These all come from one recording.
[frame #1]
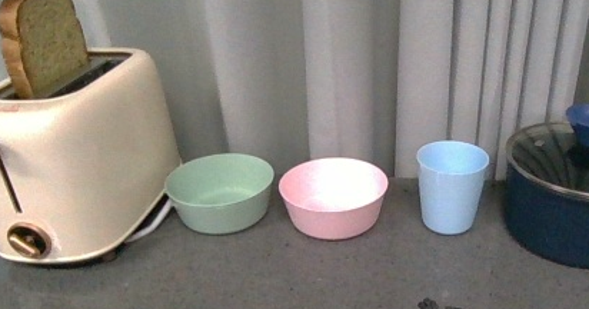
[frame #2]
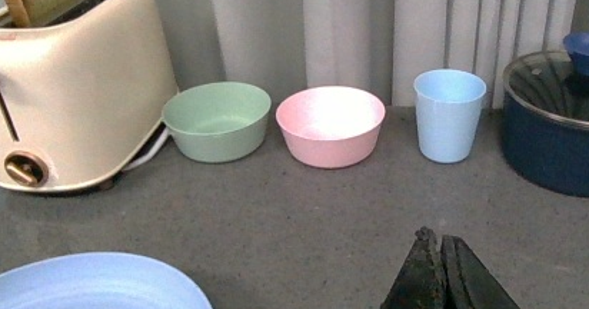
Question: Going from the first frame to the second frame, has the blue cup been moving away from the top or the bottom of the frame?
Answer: the bottom

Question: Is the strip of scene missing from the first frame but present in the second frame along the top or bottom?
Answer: bottom

